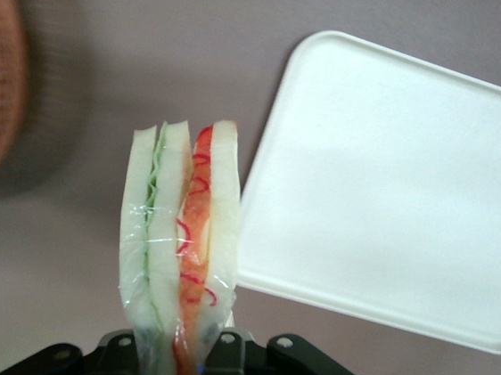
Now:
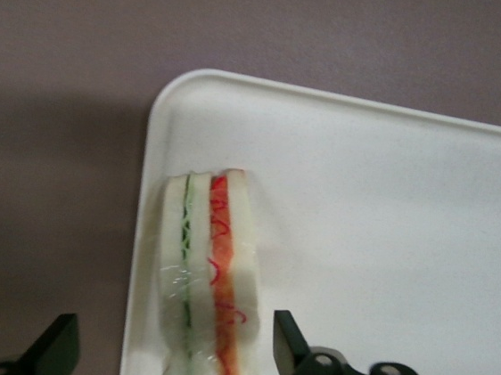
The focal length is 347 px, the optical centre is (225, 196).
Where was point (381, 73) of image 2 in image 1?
[452, 49]
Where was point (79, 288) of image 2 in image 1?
hidden
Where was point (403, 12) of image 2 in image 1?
[478, 5]
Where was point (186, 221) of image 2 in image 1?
moved
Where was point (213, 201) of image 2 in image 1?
moved
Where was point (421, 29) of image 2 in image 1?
[488, 19]
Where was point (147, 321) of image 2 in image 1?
[251, 207]
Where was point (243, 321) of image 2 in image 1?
moved
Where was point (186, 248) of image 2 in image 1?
moved
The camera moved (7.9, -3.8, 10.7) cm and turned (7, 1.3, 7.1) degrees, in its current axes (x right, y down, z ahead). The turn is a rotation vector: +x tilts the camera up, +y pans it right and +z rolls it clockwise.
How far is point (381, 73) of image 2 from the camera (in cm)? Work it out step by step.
Same point in image 1: (452, 49)
Lens distortion: small
Corrected for the turn = (452, 49) rotated by (-7, -1.3, -7.1) degrees = (415, 74)
Parallax in x = 415 - 381 = 34 px
Pixels from centre = 415 - 225 = 190 px
Depth = (focal length × move right - pixels from centre × move ahead) / parallax = (347 × 7.9 - 190 × 10.7) / 34 = (2741.3 - 2033) / 34 = 708.3 / 34 = 20.8 cm
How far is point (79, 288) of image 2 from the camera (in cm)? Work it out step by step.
Same point in image 1: hidden, so can't triangulate
Estimated depth ≈ 24.2 cm
